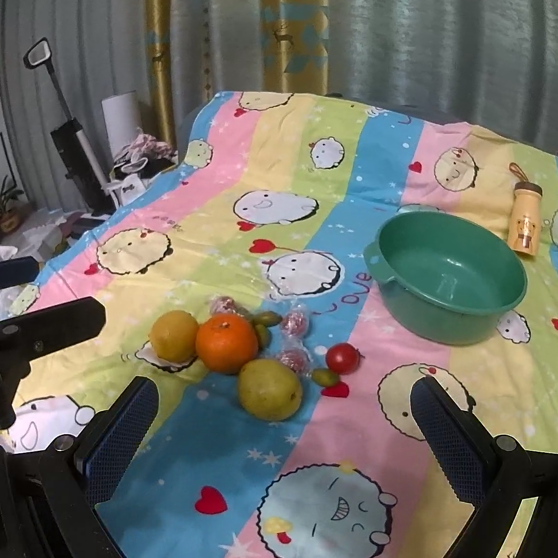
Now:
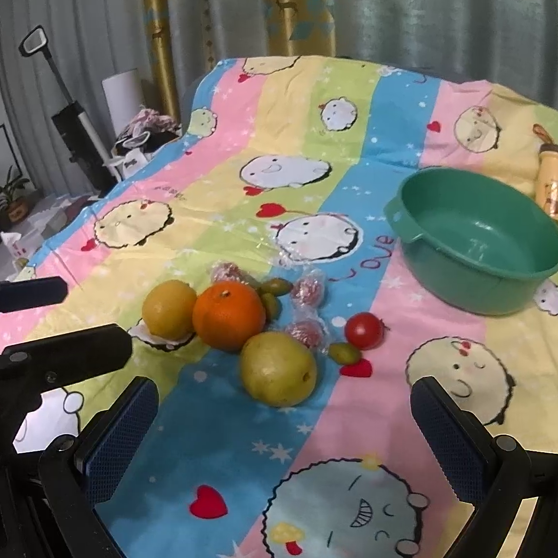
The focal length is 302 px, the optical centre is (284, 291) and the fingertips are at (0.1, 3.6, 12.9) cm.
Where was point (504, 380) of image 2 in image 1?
[465, 401]
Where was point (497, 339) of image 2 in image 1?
[460, 365]
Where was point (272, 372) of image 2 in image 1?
[265, 392]
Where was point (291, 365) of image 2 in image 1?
[281, 386]
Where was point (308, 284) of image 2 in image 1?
[295, 318]
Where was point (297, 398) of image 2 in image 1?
[285, 414]
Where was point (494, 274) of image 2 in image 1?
[456, 311]
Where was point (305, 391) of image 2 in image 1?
[292, 408]
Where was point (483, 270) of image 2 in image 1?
[446, 308]
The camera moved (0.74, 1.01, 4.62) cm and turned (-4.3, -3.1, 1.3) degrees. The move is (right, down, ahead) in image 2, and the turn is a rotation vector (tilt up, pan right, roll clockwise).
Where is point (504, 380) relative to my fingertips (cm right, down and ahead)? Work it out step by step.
Same point in image 1: (465, 401)
Lens distortion: too large to triangulate
Estimated depth ≈ 20.8 cm
Right of the camera ≈ 19.6 cm
Down from the camera ≈ 8.0 cm
Offset = (right, down, depth) − fingertips = (19.6, 8.0, 20.8) − (0.1, 3.6, 12.9) = (19.5, 4.4, 7.9) cm
Between the fingers? no
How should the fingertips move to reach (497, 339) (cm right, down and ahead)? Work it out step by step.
Same point in image 1: (460, 365)
Lens distortion: too large to triangulate
Estimated depth ≈ 24.0 cm
Right of the camera ≈ 21.0 cm
Down from the camera ≈ 4.7 cm
Offset = (right, down, depth) − fingertips = (21.0, 4.7, 24.0) − (0.1, 3.6, 12.9) = (20.9, 1.1, 11.1) cm
Between the fingers? no
